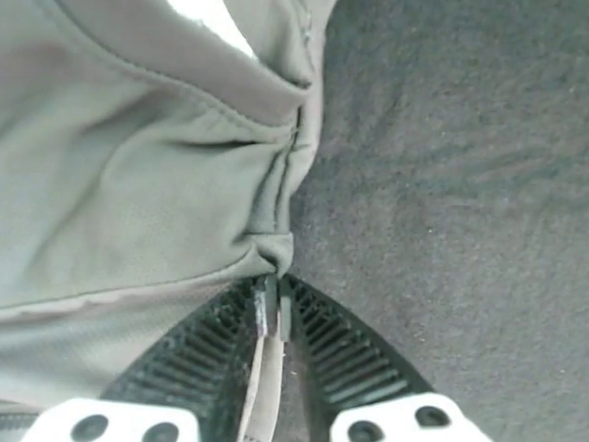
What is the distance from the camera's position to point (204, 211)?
13.4cm

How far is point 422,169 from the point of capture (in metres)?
0.133

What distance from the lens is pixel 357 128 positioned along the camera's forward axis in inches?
5.10

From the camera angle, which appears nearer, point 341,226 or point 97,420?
point 97,420

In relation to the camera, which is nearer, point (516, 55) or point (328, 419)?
point (328, 419)

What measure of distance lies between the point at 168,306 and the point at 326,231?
5.7cm

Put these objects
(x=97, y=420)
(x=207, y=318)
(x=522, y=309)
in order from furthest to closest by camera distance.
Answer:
(x=522, y=309) > (x=207, y=318) > (x=97, y=420)

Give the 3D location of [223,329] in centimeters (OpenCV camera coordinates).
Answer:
(-1.7, 2.6, 10.4)

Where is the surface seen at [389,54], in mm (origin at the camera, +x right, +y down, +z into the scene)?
(27, -48, 123)

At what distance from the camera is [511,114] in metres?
0.126

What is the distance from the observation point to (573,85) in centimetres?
12.3

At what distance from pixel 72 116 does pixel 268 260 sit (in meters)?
0.073

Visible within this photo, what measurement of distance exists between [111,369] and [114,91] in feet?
0.298

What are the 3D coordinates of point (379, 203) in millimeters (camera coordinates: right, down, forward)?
(27, -6, 137)

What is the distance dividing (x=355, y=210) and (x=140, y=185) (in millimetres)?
68

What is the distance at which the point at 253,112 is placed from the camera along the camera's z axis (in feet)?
0.419

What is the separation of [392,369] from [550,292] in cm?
8.7

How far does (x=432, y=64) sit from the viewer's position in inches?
4.84

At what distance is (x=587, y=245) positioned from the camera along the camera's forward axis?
0.139m

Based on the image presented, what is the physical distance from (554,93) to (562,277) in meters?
0.062

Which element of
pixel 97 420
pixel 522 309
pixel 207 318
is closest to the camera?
pixel 97 420

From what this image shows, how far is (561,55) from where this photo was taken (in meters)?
0.120
